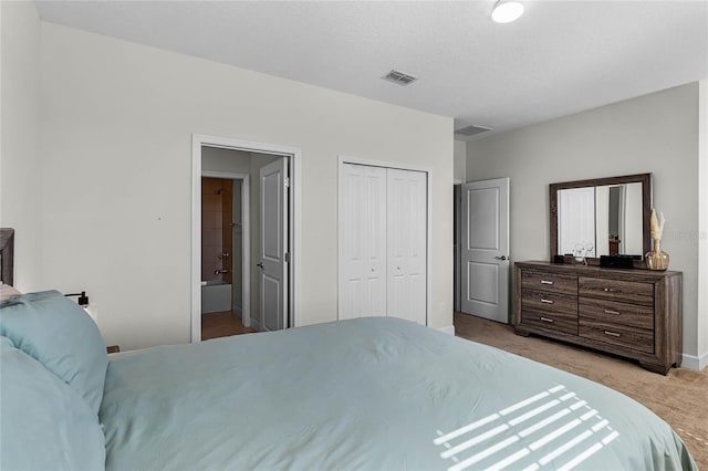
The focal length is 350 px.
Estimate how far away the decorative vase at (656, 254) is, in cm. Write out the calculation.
Endpoints: (656, 239), (656, 270)
Real span ≈ 30.3 cm
Span in the image = 270 - 239 = 31 px
Depth = focal length * real span / span in the image = 350 * 30.3 / 31 = 342.1 cm
